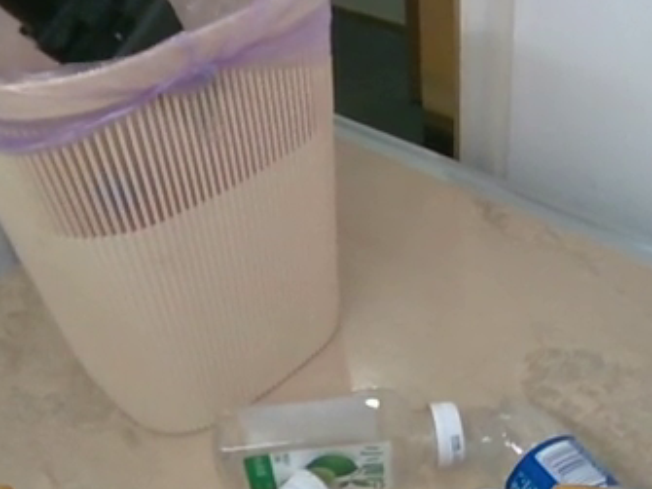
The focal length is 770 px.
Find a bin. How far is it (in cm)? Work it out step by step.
Location: (164, 230)
Endpoints: (11, 240), (330, 61)
Apparent size = sqrt((330 - 11)**2 + (240 - 61)**2) = 366 px
Actual size ~ 22.7 cm
Depth = focal length * actual size / apparent size = 770 * 22.7 / 366 = 47.8 cm
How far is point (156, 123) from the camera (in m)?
0.408
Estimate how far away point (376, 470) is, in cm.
49.0
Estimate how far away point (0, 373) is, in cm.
65.5
